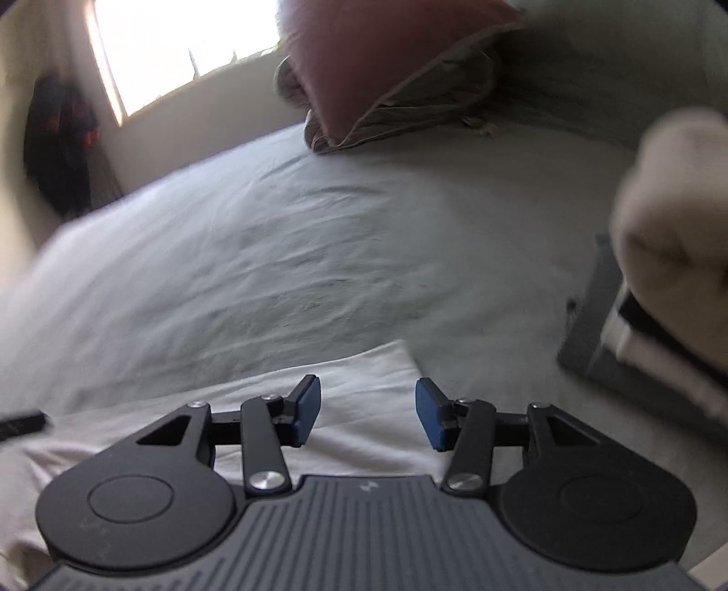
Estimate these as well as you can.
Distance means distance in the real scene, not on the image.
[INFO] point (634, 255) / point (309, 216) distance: 37.1 cm
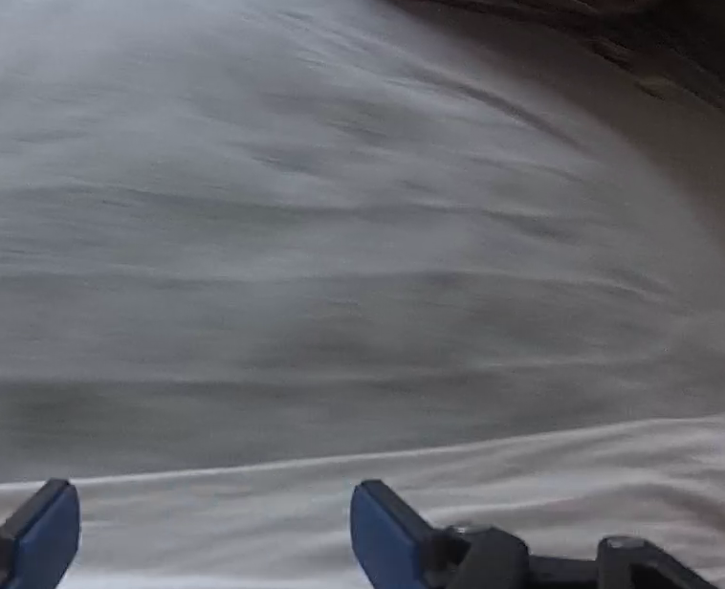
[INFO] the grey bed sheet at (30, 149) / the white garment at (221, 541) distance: 23.4 cm
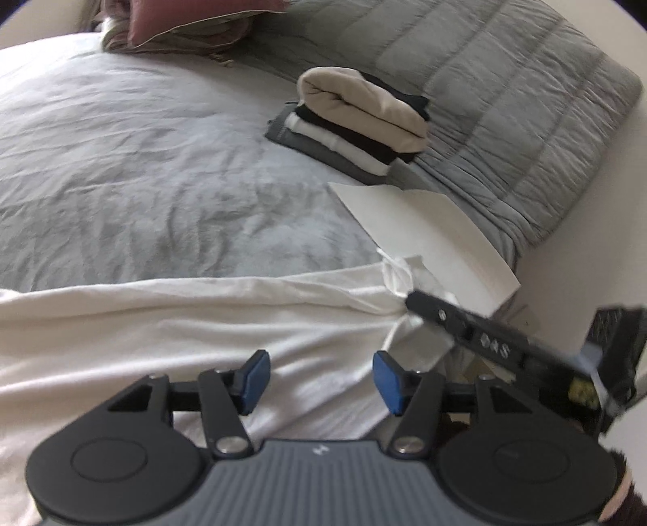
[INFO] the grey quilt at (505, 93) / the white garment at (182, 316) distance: 68.6 cm
